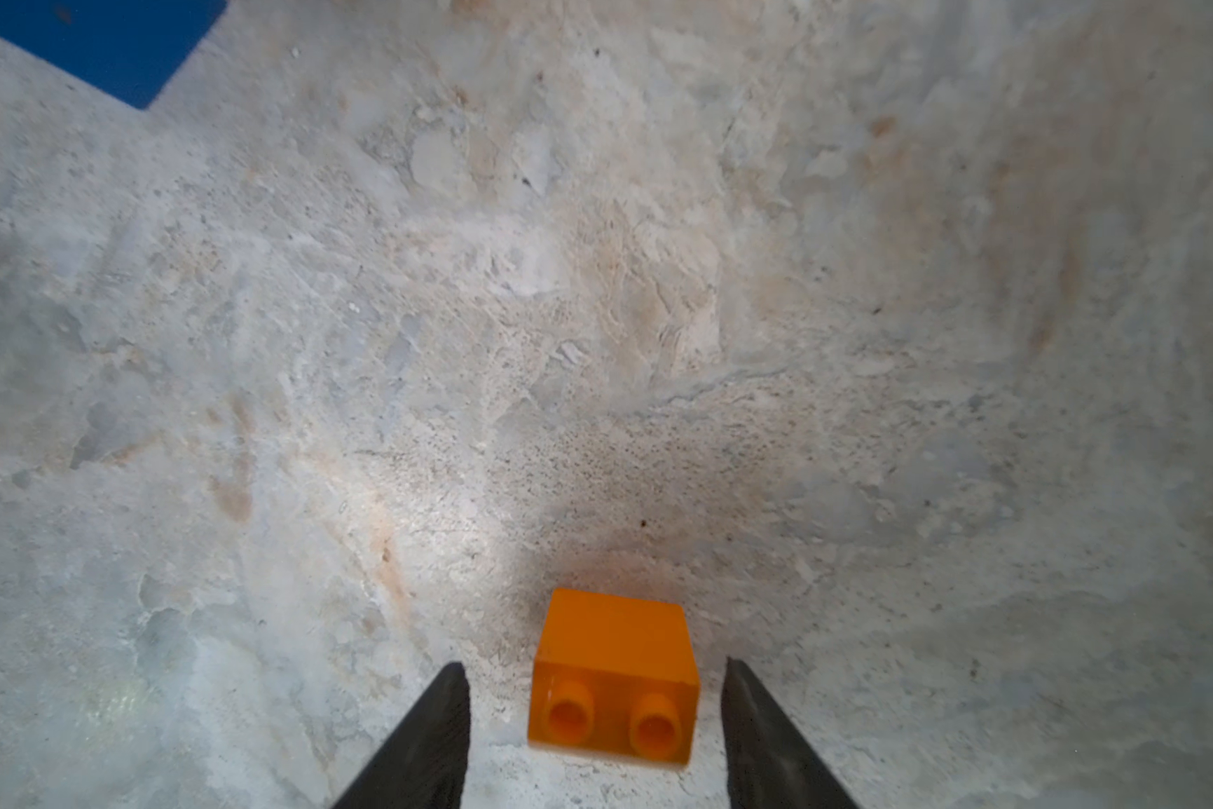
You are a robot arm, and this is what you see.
Operator: Give the depth of the small orange studded plastic brick located at (616, 670) relative to the camera. In centimetres, please.
Robot: 9
Operator: Is the breadth of the small orange studded plastic brick located at (616, 670) smaller than 1 centimeter?
Robot: No.
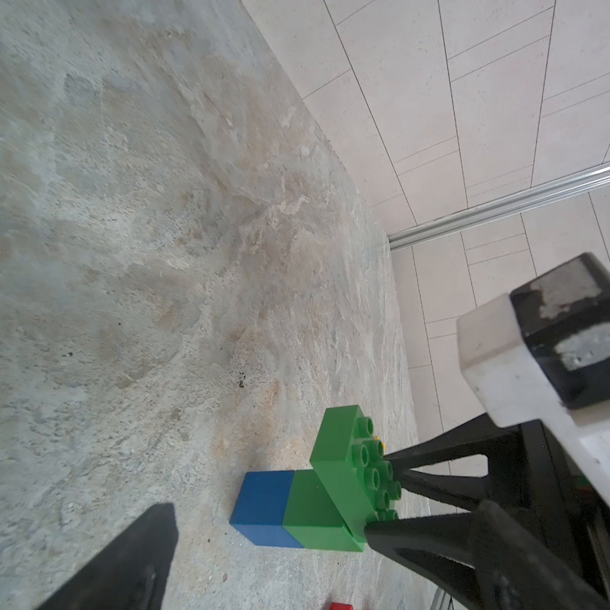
Operator: Give the depth of the small blue plastic brick located at (264, 494) relative to the camera. In centimetres, please.
Robot: 21
Operator: Is the breadth of the small green brick located at (348, 462) smaller than 5.8 centimeters?
Robot: Yes.
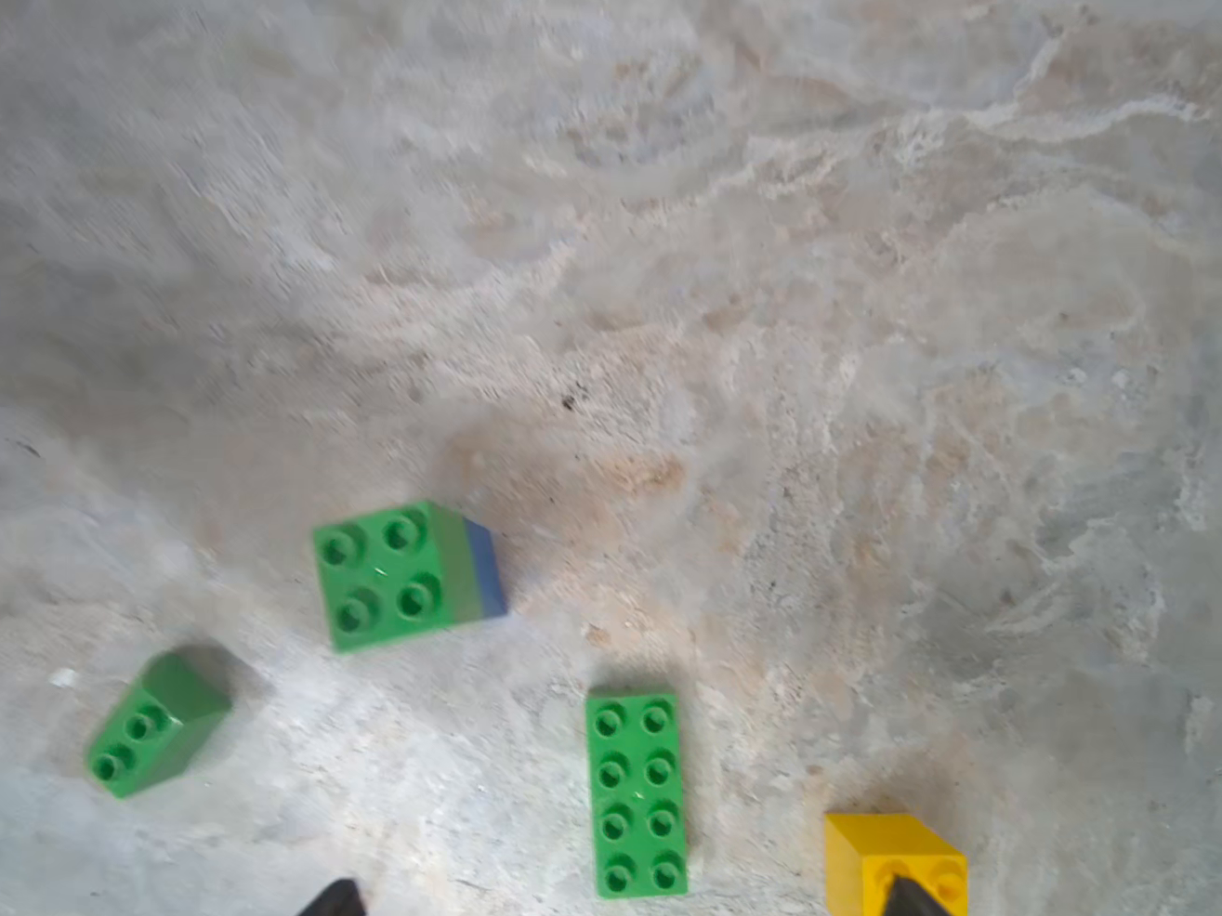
Operator: Give the depth of the small green brick located at (172, 708) relative to the camera. In centimetres, please.
Robot: 21
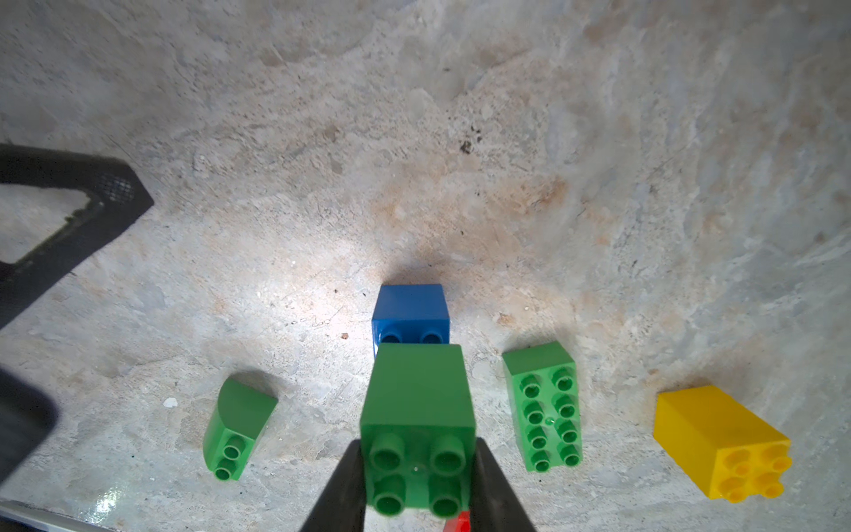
Operator: Give the depth of the small green brick located at (539, 368) relative to the camera. In centimetres, please.
Robot: 15
